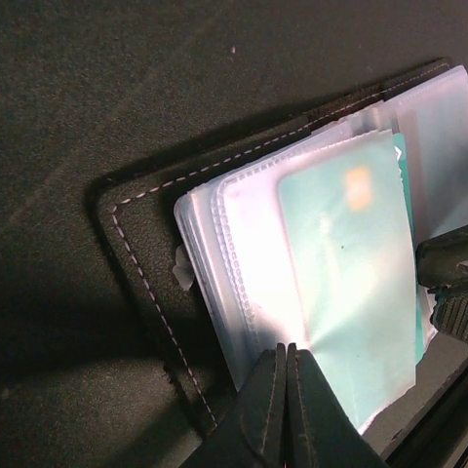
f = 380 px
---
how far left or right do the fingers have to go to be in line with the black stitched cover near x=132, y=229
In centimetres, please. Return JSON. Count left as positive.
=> {"left_cm": 3.2}
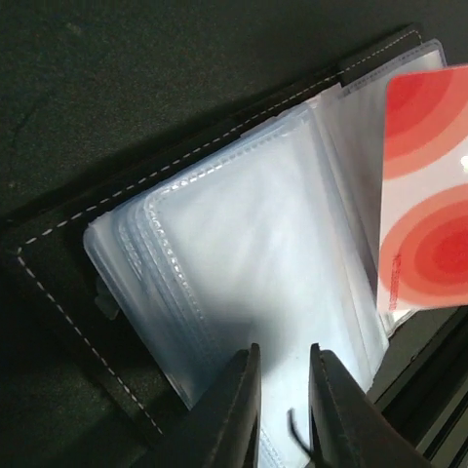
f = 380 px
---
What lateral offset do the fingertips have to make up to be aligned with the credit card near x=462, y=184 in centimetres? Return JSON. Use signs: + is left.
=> {"left_cm": -4.9}
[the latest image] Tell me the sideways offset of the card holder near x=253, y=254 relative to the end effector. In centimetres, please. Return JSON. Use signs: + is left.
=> {"left_cm": 0.8}
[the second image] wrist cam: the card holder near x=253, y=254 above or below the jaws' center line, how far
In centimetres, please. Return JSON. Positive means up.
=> {"up_cm": 2.6}
